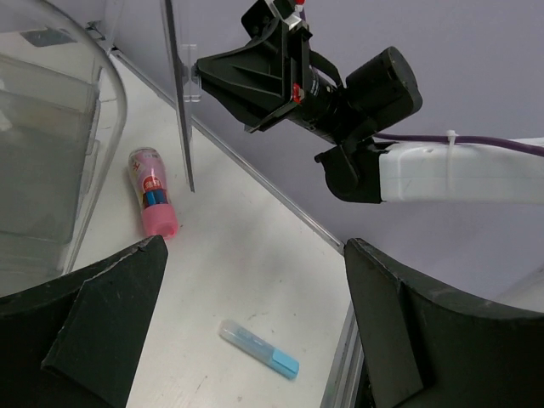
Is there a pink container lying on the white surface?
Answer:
Yes, a pink container is lying on the white surface.
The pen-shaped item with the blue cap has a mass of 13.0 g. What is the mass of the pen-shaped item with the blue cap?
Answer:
13.0 g
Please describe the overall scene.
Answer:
The view looks down on a white surface holding a pink container and a blue-capped, pen-shaped item, with a clear plastic bin at the left. A robot arm with a white link and a black end section extends in from the right. Two dark gripper fingers appear at the lower edges of the view.
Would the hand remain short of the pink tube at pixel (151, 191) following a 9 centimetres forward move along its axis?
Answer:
Yep
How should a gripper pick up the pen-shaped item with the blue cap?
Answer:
It should close gently across the middle of the barrel, so that the item neither rolls away nor loses its cap.
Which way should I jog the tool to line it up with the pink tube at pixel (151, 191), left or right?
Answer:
Left
